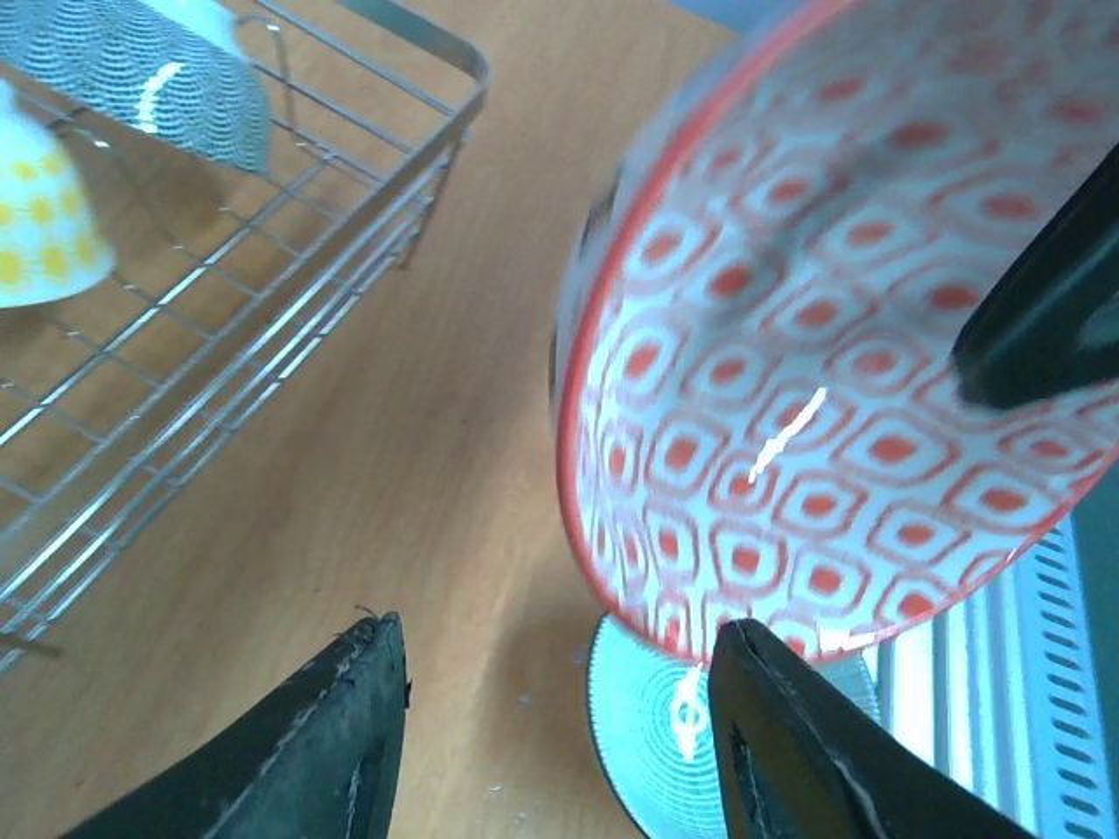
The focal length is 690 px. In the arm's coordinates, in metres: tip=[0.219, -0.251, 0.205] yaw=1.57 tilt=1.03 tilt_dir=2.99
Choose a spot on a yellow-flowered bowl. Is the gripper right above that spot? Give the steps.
Yellow-flowered bowl: at (56, 254)
Going straight down, the gripper lands at: (433, 768)
Offset right in the picture ≈ -0.156 m
Offset up in the picture ≈ 0.149 m
Picture right, in the arm's axes = (cos(yaw), sin(yaw)) = (cos(1.57), sin(1.57)) = (0.001, 1.000)
Picture up, in the arm's axes = (-sin(yaw), cos(yaw)) = (-1.000, 0.001)
Move = offset right · picture right + offset up · picture up = -0.156 · (0.001, 1.000) + 0.149 · (-1.000, 0.001) = (-0.149, -0.156) m
Target = tip + move = (0.219, -0.251) + (-0.149, -0.156) = (0.070, -0.407) m
Length of the move = √((-0.149)² + (-0.156)²) = 0.216 m
Lined up (within 0.02 m)? 0.216 ≥ 0.02, so no
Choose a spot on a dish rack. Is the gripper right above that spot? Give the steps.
Dish rack: at (130, 380)
Going straight down, the gripper lands at: (433, 768)
Offset right in the picture ≈ -0.153 m
Offset up in the picture ≈ 0.149 m
Picture right, in the arm's axes = (cos(yaw), sin(yaw)) = (cos(1.57), sin(1.57)) = (0.001, 1.000)
Picture up, in the arm's axes = (-sin(yaw), cos(yaw)) = (-1.000, 0.001)
Move = offset right · picture right + offset up · picture up = -0.153 · (0.001, 1.000) + 0.149 · (-1.000, 0.001) = (-0.149, -0.153) m
Target = tip + move = (0.219, -0.251) + (-0.149, -0.153) = (0.070, -0.404) m
Length of the move = √((-0.149)² + (-0.153)²) = 0.214 m
Lined up (within 0.02 m)? 0.214 ≥ 0.02, so no
